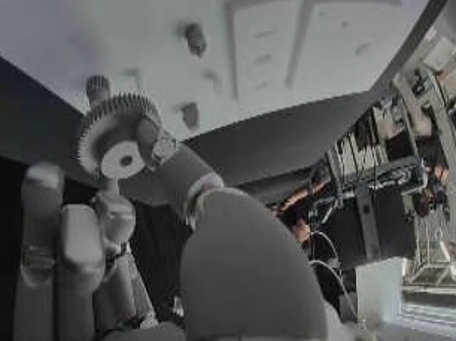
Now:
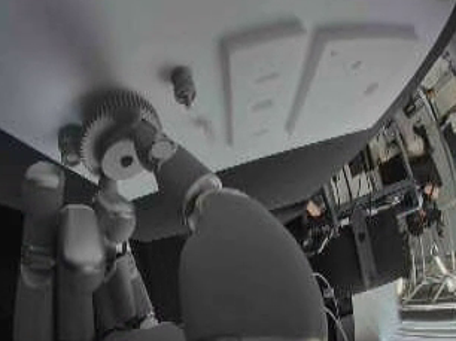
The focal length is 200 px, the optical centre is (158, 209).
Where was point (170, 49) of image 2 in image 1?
[184, 9]
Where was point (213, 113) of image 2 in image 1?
[220, 66]
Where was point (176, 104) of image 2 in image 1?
[189, 56]
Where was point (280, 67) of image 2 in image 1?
[276, 25]
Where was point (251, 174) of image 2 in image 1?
[255, 132]
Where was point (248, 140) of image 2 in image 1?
[251, 93]
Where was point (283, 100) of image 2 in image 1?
[281, 56]
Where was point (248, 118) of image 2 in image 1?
[250, 71]
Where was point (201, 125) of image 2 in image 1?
[210, 78]
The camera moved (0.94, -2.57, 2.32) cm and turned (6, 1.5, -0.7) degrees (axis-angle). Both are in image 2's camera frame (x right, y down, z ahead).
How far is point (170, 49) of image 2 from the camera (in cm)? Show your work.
In image 1: (184, 9)
Lens distortion: too large to triangulate
Estimated depth ~ 9.9 cm
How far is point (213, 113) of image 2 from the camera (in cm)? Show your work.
In image 1: (220, 66)
Lens distortion: too large to triangulate
Estimated depth ~ 15.5 cm
